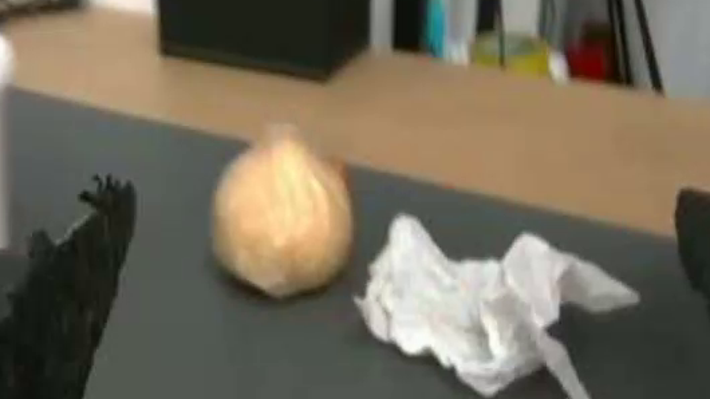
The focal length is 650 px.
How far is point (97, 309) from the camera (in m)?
0.109
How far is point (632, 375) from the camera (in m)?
0.312
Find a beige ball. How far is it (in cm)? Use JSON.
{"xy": [280, 220], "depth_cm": 34.1}
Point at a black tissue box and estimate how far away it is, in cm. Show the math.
Position in the image: (284, 8)
Edge pixels: (156, 3), (368, 5)
Span in pixels = √((368 - 156)² + (5 - 3)²) = 212 px
Actual span ≈ 23.0 cm
Depth = focal length · actual span / span in pixels = 650 · 23.0 / 212 = 70.5 cm
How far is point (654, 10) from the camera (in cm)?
260.2
